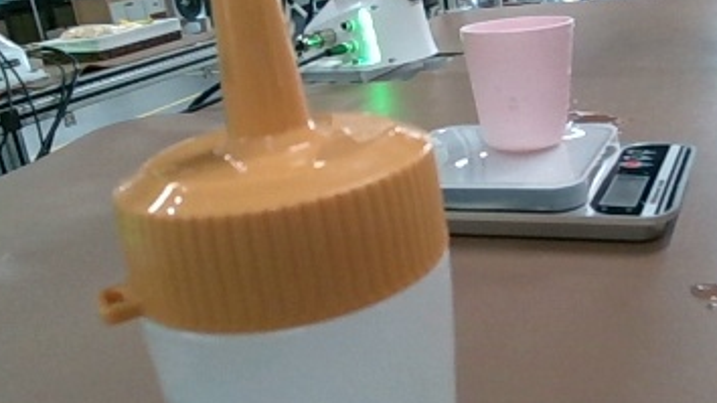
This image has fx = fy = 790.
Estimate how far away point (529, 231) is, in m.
0.48
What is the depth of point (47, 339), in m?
0.44
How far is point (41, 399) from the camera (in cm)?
37.4
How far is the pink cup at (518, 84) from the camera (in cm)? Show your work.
Real size: about 6.4 cm
Endpoints: (472, 84), (570, 84)
Apparent size = 570 - 472 = 98 px
Depth = focal length * real size / apparent size = 790 * 6.4 / 98 = 51.6 cm
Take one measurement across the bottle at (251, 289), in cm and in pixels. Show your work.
Real size: about 5.3 cm
Endpoints: (103, 313), (447, 258)
Apparent size = sqrt((447 - 103)^2 + (313 - 258)^2) = 348 px
